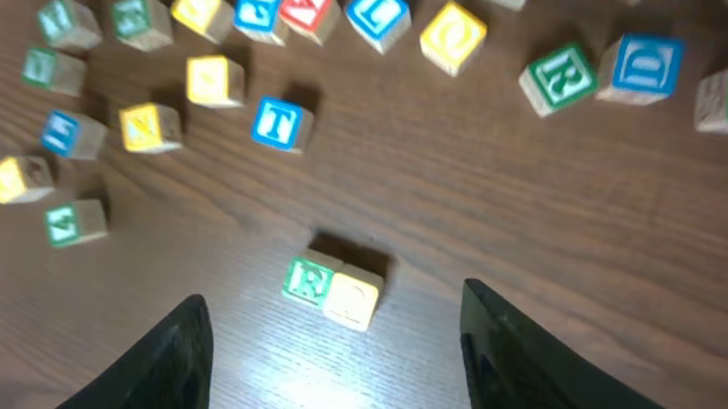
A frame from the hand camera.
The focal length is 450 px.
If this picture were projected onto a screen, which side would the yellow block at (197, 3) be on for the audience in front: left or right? left
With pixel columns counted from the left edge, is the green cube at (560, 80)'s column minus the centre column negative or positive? positive
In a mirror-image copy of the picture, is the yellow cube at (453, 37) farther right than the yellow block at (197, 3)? no
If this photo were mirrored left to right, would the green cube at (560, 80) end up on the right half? no
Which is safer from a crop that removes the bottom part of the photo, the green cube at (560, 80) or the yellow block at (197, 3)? the yellow block
